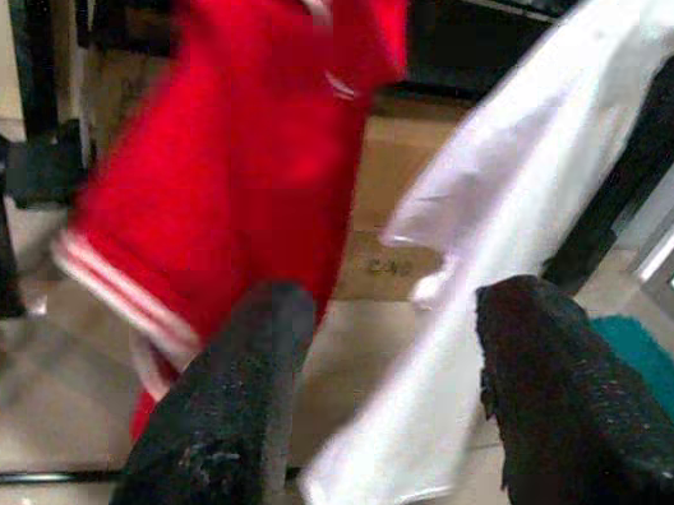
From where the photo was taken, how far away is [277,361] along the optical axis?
75mm

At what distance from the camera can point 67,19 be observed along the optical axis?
0.954 m

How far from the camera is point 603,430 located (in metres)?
0.060

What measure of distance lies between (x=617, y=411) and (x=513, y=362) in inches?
0.88

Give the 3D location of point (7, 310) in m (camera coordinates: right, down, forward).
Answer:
(-0.557, 0.098, 0.888)

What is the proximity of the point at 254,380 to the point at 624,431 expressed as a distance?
1.79 inches

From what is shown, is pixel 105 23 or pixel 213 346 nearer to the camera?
pixel 213 346

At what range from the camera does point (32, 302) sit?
93.0 centimetres

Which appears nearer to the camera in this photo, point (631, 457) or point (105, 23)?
point (631, 457)

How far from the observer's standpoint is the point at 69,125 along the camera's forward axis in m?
1.081

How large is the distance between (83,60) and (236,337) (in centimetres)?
104.3

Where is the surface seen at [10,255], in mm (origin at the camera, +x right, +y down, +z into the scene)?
(-520, 5, 837)

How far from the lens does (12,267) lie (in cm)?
85.2

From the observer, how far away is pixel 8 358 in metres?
0.846

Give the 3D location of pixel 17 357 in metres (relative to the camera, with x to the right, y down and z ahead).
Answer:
(-0.517, 0.170, 0.851)

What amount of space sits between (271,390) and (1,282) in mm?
949

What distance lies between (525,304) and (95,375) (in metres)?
0.911

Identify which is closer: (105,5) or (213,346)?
(213,346)

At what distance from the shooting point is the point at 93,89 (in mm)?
974

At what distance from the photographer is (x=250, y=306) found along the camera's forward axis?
3.47 inches

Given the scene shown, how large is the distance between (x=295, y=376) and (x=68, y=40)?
3.661 ft
